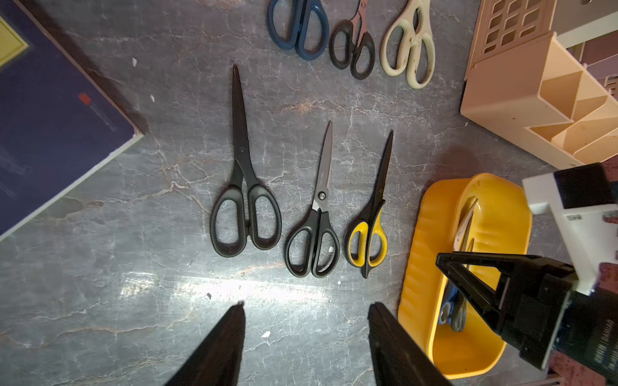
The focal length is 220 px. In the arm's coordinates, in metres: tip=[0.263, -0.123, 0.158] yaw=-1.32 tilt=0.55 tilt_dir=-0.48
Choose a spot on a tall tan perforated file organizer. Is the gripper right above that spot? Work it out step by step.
Tall tan perforated file organizer: at (533, 95)
Going straight down, the gripper lands at: (256, 234)
Offset right in the image: about 0.302 m
Offset up in the image: about 0.140 m
Image right, in the arm's axes = (cos(yaw), sin(yaw)) = (cos(-1.32), sin(-1.32)) = (0.248, -0.969)
Image up, in the arm's axes = (-sin(yaw), cos(yaw)) = (0.969, 0.248)
Move = offset right * image right + offset up * image up = 0.302 * (0.248, -0.969) + 0.140 * (0.969, 0.248) = (0.211, -0.258) m
New position = tip + move = (0.263, -0.123) + (0.211, -0.258) = (0.474, -0.381) m
Distance to move = sqrt(0.211^2 + (-0.258)^2) = 0.333 m
Lined up (within 0.02 m)? 0.333 >= 0.02, so no
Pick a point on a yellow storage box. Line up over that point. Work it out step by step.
Yellow storage box: at (464, 353)
Going straight down, the gripper lands at: (256, 234)
Offset right in the image: about 0.291 m
Offset up in the image: about -0.188 m
Image right, in the arm's axes = (cos(yaw), sin(yaw)) = (cos(-1.32), sin(-1.32)) = (0.248, -0.969)
Image up, in the arm's axes = (-sin(yaw), cos(yaw)) = (0.969, 0.248)
Move = offset right * image right + offset up * image up = 0.291 * (0.248, -0.969) + (-0.188) * (0.969, 0.248) = (-0.110, -0.329) m
New position = tip + move = (0.263, -0.123) + (-0.110, -0.329) = (0.153, -0.452) m
Distance to move = sqrt((-0.110)^2 + (-0.329)^2) = 0.347 m
Lined up before the move (within 0.02 m)? 0.347 >= 0.02, so no
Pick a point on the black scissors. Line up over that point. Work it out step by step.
Black scissors: at (346, 27)
Going straight down, the gripper lands at: (256, 234)
Offset right in the image: about 0.106 m
Offset up in the image: about 0.213 m
Image right, in the arm's axes = (cos(yaw), sin(yaw)) = (cos(-1.32), sin(-1.32)) = (0.248, -0.969)
Image up, in the arm's axes = (-sin(yaw), cos(yaw)) = (0.969, 0.248)
Move = offset right * image right + offset up * image up = 0.106 * (0.248, -0.969) + 0.213 * (0.969, 0.248) = (0.233, -0.050) m
New position = tip + move = (0.263, -0.123) + (0.233, -0.050) = (0.496, -0.173) m
Distance to move = sqrt(0.233^2 + (-0.050)^2) = 0.238 m
Lined up before the move (within 0.02 m)? 0.238 >= 0.02, so no
